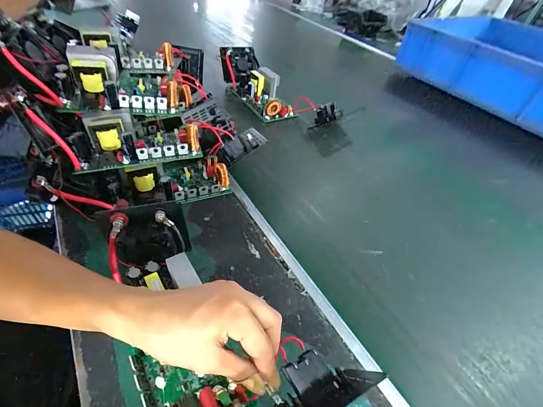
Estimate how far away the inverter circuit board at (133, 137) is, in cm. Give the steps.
Edge pixels: (79, 156), (202, 156)
Real size ~ 19.0 cm
Apparent size = 202 - 79 = 123 px
Focal length ~ 300 px
Depth = focal length * real size / apparent size = 300 * 19.0 / 123 = 46.3 cm
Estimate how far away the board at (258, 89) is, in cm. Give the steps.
Edge pixels: (220, 47), (287, 119)
Real size ~ 25.0 cm
Apparent size = sqrt((287 - 220)**2 + (119 - 47)**2) = 98 px
Depth = focal length * real size / apparent size = 300 * 25.0 / 98 = 76.5 cm
